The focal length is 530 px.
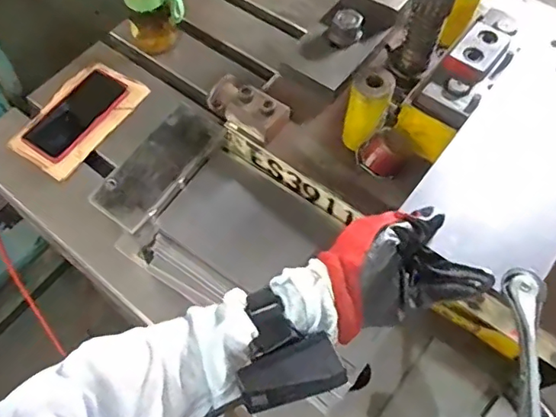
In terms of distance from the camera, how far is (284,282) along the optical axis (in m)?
0.410

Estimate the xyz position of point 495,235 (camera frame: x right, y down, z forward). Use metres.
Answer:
(0.179, 0.022, 0.461)

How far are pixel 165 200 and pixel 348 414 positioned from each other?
1.028 feet

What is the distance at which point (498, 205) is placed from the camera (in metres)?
0.476

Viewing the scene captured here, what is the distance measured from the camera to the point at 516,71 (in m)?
0.549

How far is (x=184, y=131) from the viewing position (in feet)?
1.999

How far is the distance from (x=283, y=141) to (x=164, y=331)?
29.5 cm

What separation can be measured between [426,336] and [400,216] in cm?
24.8

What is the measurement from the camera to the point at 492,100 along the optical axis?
0.533 metres

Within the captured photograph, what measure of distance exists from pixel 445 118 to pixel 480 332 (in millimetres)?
243

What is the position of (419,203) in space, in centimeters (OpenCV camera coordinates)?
(12.1, -0.5, 47.1)

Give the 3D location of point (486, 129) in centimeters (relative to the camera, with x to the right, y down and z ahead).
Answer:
(19.4, -7.5, 51.5)

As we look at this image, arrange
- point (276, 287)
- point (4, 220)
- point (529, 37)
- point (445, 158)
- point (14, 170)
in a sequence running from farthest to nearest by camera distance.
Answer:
point (4, 220)
point (14, 170)
point (529, 37)
point (445, 158)
point (276, 287)

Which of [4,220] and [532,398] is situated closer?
[532,398]

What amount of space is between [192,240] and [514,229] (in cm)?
32.8

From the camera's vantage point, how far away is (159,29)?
2.720 feet

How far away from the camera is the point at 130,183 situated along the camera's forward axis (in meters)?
0.575

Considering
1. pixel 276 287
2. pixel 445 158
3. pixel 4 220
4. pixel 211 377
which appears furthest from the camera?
pixel 4 220

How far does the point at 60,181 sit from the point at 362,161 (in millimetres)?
426

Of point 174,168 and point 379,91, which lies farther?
point 174,168

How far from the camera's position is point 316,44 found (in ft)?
2.134

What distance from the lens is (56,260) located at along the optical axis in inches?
64.03
